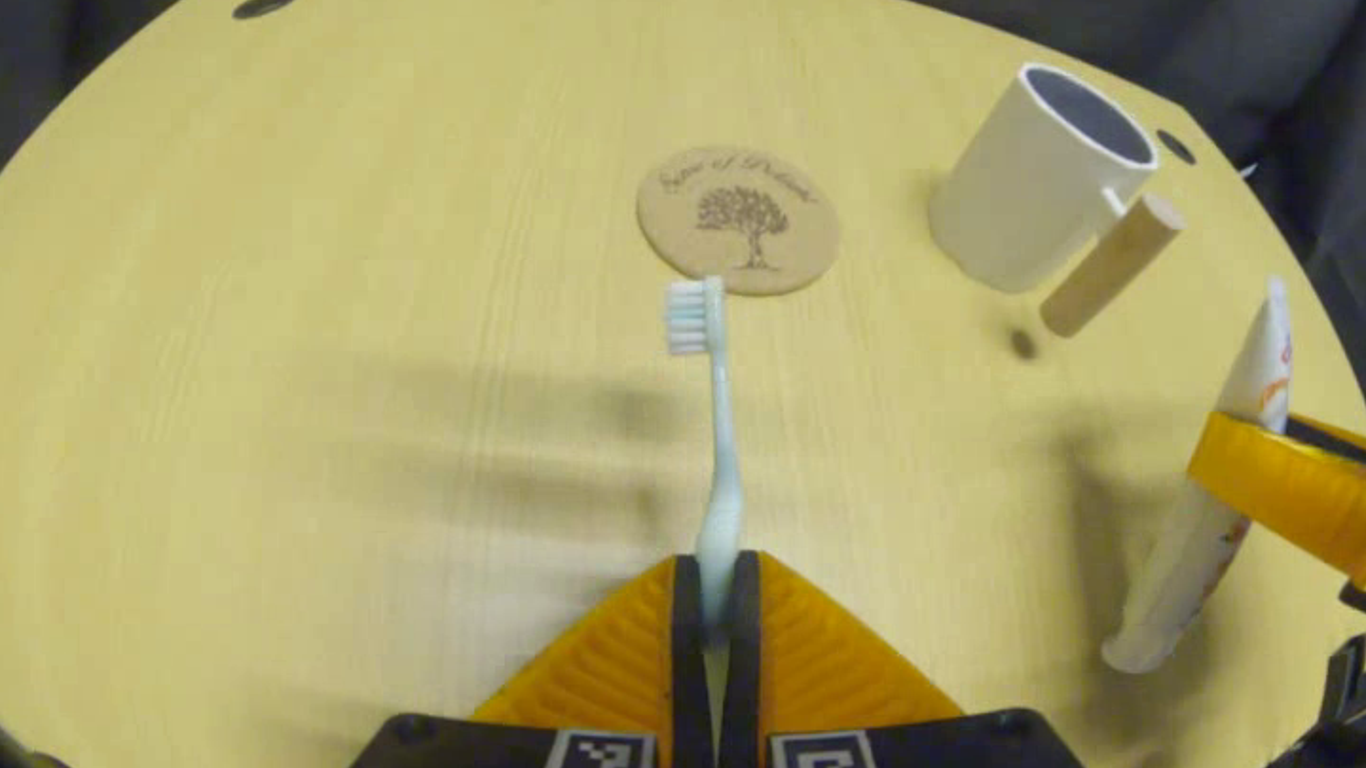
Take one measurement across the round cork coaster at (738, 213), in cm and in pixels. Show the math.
Actual size ≈ 10.2 cm
Edges: (643, 182), (835, 255)
Size in the image = √((835 - 643)² + (255 - 182)²) = 205 px
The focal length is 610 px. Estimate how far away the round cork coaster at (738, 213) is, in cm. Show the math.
Depth = focal length · actual size / size in the image = 610 · 10.2 / 205 = 30.4 cm
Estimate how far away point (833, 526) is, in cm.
21.0
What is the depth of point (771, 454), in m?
0.222
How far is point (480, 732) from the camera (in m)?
0.061
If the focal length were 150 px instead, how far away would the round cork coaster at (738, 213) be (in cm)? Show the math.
Depth = focal length · actual size / size in the image = 150 · 10.2 / 205 = 7.5 cm
